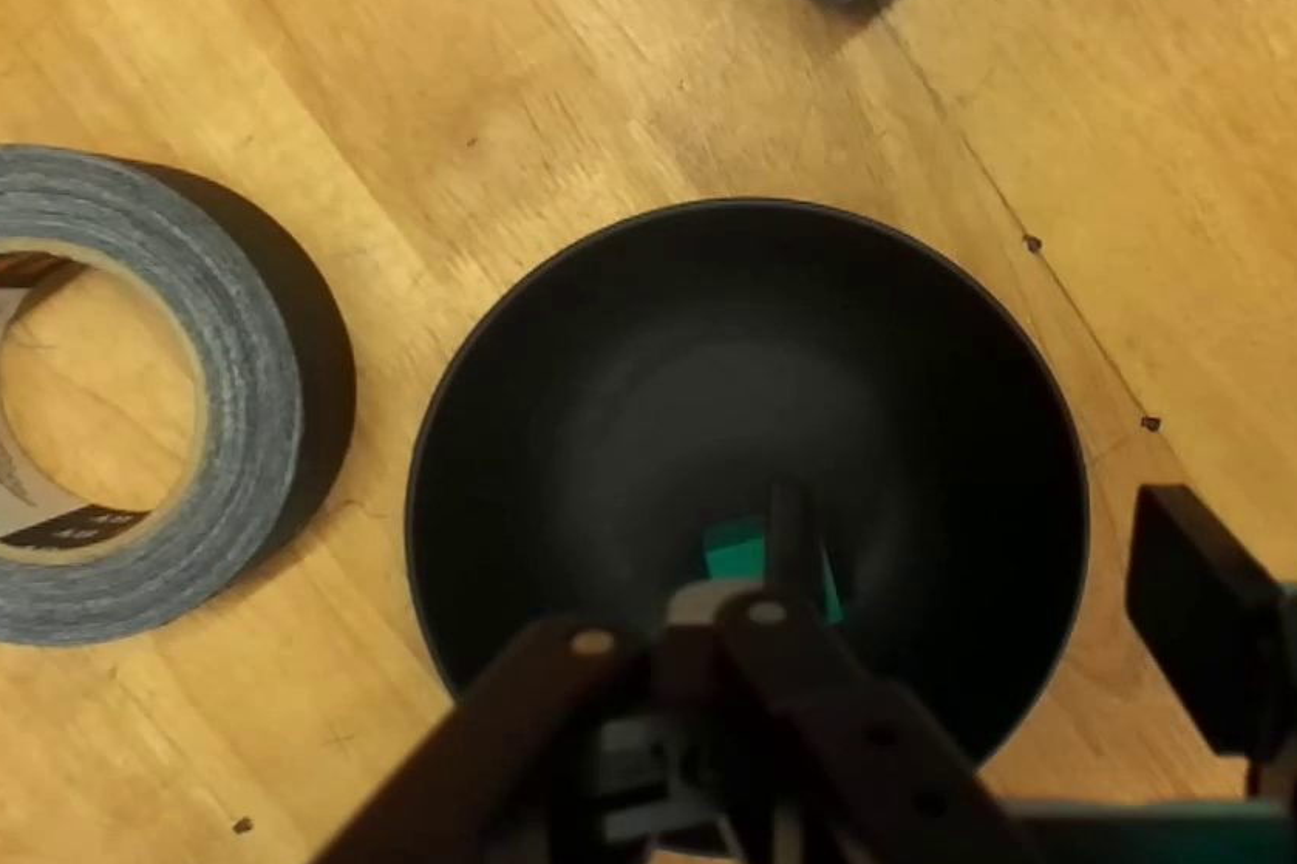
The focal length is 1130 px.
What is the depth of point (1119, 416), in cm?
35.6
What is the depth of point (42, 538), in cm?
30.7
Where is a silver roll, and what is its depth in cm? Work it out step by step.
Pixel: (28, 564)
Endpoints: (70, 152), (70, 642)
Apparent size = 642 − 152 = 490 px
Actual size ≈ 12.6 cm
Distance from the camera = focal length × actual size ÷ apparent size = 1130 × 12.6 ÷ 490 = 29.1 cm
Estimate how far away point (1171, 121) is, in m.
0.345
